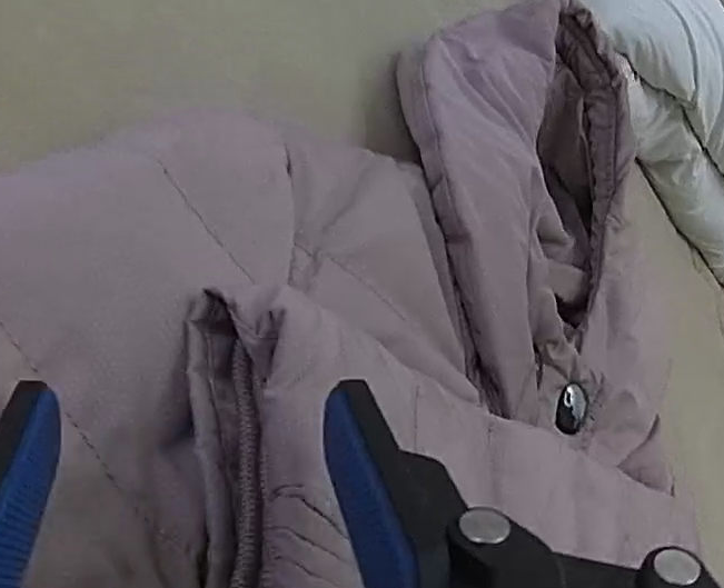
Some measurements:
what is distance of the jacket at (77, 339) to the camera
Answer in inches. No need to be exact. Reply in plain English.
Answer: The distance from the camera to the jacket at (77, 339) is 6 in.
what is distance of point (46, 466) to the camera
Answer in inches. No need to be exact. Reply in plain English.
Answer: The distance from the camera to point (46, 466) is 4 in.
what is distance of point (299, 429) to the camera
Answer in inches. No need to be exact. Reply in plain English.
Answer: The distance from the camera to point (299, 429) is 6 in.
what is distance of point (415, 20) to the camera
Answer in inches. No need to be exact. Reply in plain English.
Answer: The distance from the camera to point (415, 20) is 19 in.
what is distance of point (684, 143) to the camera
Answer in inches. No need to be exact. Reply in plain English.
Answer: The distance from the camera to point (684, 143) is 37 in.
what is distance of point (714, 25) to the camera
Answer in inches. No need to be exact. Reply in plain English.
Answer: The distance from the camera to point (714, 25) is 34 in.
